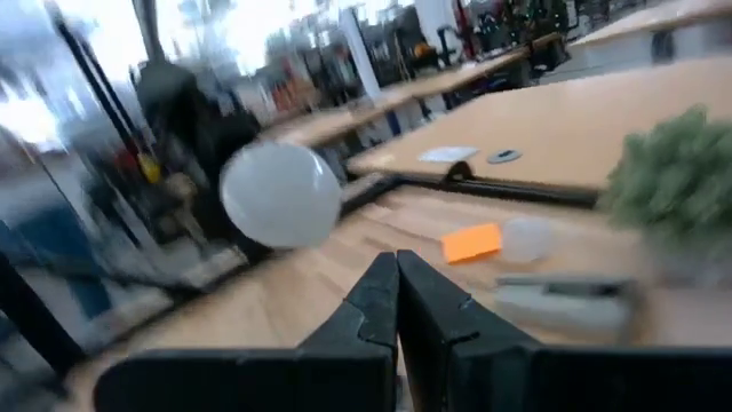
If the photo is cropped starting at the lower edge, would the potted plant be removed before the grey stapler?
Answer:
No
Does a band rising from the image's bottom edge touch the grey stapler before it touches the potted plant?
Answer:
Yes
